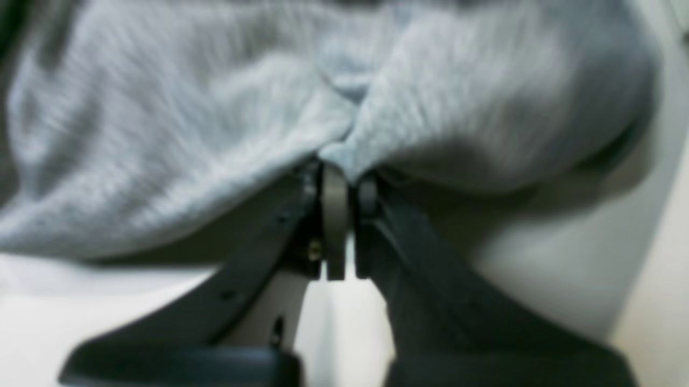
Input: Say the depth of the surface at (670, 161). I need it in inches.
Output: roughly 6.4in
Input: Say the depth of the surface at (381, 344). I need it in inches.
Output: roughly 5.3in
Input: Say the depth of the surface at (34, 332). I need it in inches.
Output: roughly 5.0in
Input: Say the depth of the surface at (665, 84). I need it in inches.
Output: roughly 6.8in
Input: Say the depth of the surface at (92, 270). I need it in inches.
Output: roughly 5.2in
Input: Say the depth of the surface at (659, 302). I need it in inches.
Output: roughly 5.8in
